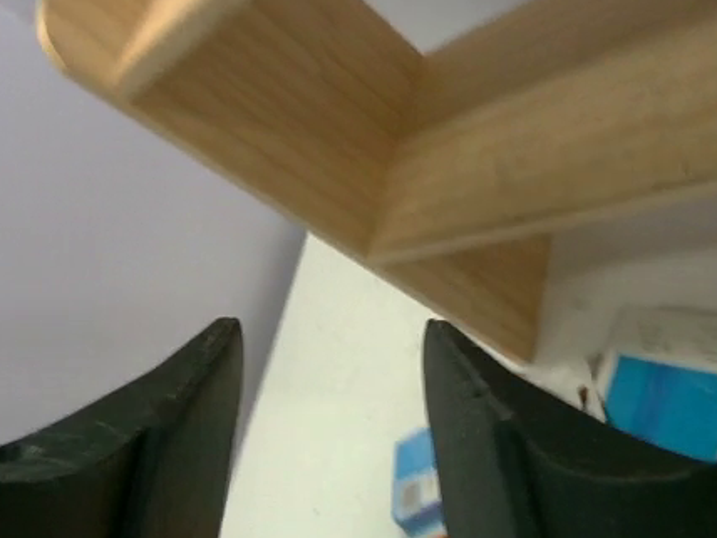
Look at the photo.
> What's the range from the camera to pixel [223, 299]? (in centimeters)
95.1 centimeters
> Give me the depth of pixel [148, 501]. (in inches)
3.1 inches
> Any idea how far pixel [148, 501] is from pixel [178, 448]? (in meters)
0.014 meters
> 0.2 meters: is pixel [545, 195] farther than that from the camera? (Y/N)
Y
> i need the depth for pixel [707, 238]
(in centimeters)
53.3 centimeters
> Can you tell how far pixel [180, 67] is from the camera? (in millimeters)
407 millimeters
